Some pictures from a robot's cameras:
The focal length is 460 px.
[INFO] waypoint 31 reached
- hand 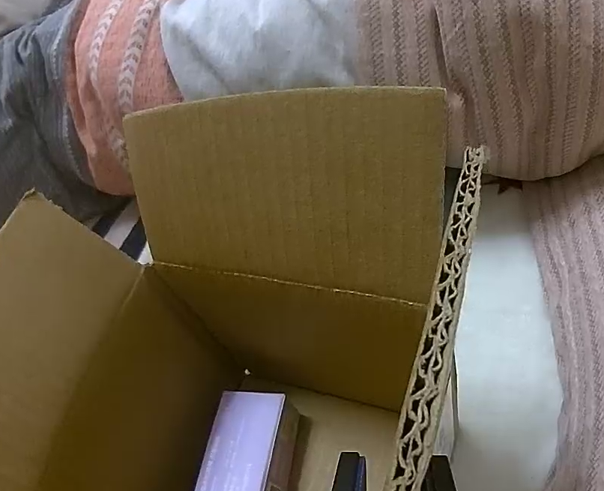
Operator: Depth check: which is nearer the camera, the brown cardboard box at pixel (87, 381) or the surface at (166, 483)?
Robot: The brown cardboard box at pixel (87, 381) is closer to the camera.
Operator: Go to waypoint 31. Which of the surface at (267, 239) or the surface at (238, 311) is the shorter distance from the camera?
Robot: The surface at (267, 239) is nearer the lens.
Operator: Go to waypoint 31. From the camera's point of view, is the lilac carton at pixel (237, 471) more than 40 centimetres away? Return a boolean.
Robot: False
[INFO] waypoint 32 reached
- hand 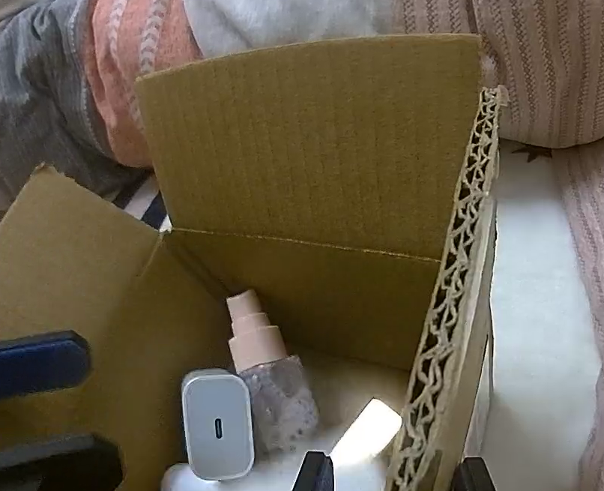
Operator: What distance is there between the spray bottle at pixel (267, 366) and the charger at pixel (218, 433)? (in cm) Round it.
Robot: 4 centimetres
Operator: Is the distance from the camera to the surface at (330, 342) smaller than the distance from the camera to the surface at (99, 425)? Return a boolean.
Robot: False
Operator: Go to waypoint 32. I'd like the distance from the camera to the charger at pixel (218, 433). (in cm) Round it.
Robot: 17 centimetres or so.
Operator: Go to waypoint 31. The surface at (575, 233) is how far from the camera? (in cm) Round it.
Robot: Looks like 23 centimetres.
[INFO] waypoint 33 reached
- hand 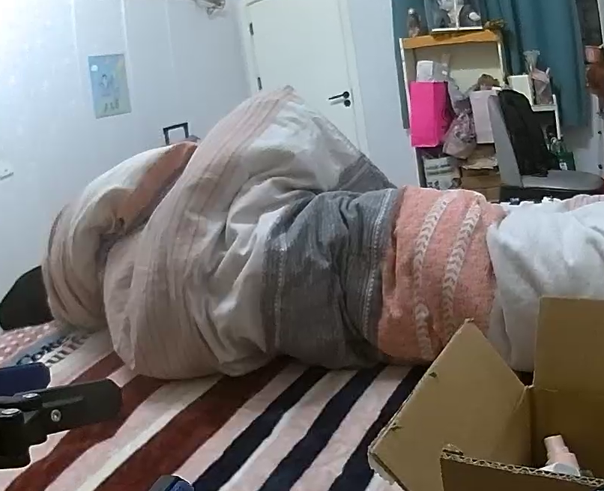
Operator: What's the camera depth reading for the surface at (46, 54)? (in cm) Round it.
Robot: Looks like 231 centimetres.
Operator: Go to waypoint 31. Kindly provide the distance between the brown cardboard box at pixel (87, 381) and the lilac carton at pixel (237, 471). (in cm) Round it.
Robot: I'd say 9 centimetres.
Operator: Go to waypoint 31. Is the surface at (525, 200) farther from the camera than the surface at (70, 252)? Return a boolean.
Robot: True
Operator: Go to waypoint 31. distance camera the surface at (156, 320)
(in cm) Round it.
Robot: It's 21 centimetres away.
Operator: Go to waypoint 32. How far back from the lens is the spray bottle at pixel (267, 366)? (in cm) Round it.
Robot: Its depth is about 19 centimetres.
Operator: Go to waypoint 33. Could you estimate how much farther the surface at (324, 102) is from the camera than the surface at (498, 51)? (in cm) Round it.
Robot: Estimated 89 centimetres.
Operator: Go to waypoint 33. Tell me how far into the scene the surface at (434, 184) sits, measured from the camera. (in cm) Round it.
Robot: 288 centimetres or so.
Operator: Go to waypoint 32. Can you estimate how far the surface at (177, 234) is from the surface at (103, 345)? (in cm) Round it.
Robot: ~6 centimetres
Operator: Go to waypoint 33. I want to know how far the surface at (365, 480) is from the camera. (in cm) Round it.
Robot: Close to 38 centimetres.
